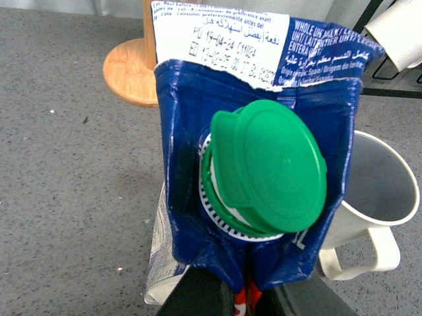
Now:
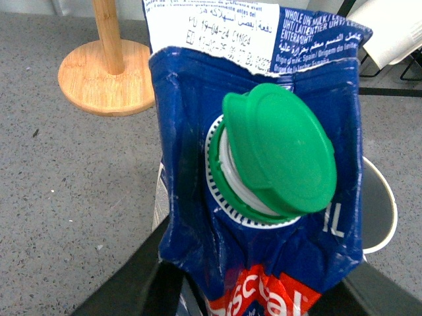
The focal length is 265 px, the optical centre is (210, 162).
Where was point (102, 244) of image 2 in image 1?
[149, 219]
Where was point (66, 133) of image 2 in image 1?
[112, 121]
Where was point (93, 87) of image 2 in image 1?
[135, 80]
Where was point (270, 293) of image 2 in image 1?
moved
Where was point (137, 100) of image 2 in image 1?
hidden
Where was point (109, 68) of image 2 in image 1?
[149, 64]
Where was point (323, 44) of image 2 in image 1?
moved
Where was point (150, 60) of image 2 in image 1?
moved
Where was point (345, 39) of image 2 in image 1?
moved
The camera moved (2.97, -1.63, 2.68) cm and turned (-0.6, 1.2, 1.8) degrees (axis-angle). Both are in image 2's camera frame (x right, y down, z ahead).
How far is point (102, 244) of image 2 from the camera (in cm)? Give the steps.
Match in image 1: (149, 219)
Lens distortion: small
Corrected for the turn = (149, 219) rotated by (0.6, -1.2, -1.8) degrees = (145, 218)
Parallax in x = 145 - 102 = 43 px
Pixels from centre = 145 - 210 = -65 px
Depth = (focal length × move right - pixels from centre × move ahead) / parallax = (265 × 2.97 - (-65) × 2.68) / 43 = (787.05 - (-174.2)) / 43 = 961.25 / 43 = 22.4 cm
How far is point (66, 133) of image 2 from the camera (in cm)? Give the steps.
Match in image 1: (112, 121)
Lens distortion: small
Corrected for the turn = (112, 121) rotated by (0.6, -1.2, -1.8) degrees = (104, 121)
Parallax in x = 104 - 66 = 38 px
Pixels from centre = 104 - 210 = -106 px
Depth = (focal length × move right - pixels from centre × move ahead) / parallax = (265 × 2.97 - (-106) × 2.68) / 38 = (787.05 - (-284.08)) / 38 = 1071.13 / 38 = 28.2 cm
